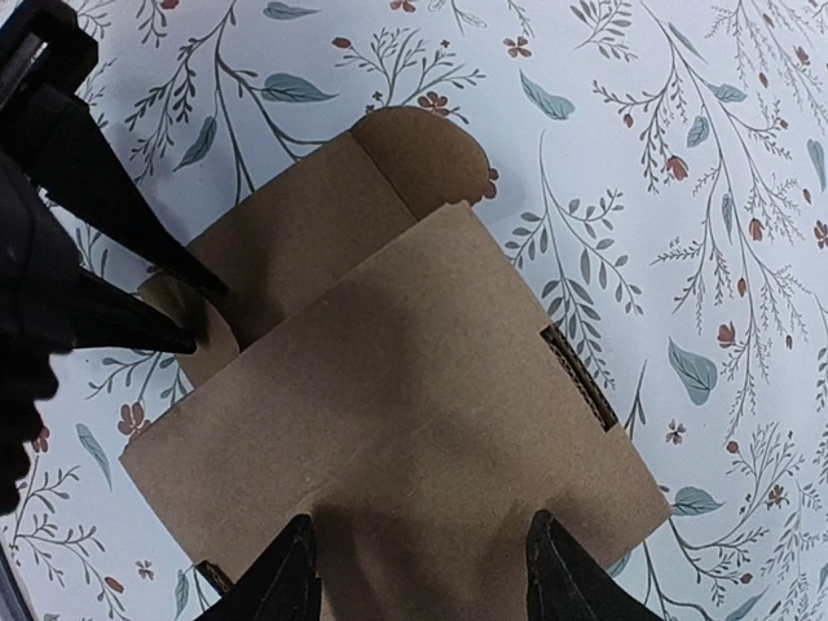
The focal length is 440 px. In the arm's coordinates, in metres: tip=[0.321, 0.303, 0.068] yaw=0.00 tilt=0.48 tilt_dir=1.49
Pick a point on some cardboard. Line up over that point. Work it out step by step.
Cardboard: at (404, 400)
Going straight down, the gripper lands at: (421, 534)
Offset right in the picture ≈ -0.003 m
Offset up in the picture ≈ 0.033 m
Picture right, in the arm's axes = (cos(yaw), sin(yaw)) = (cos(0.00), sin(0.00)) = (1.000, 0.000)
Picture up, in the arm's axes = (-sin(yaw), cos(yaw)) = (0.000, 1.000)
Move = offset right × picture right + offset up × picture up = -0.003 × (1.000, 0.000) + 0.033 × (0.000, 1.000) = (-0.003, 0.033) m
Target = tip + move = (0.321, 0.303) + (-0.003, 0.033) = (0.318, 0.336) m
Length of the move = √((-0.003)² + 0.033²) = 0.033 m
Lined up before moving (within 0.02 m)? 0.033 ≥ 0.02, so no
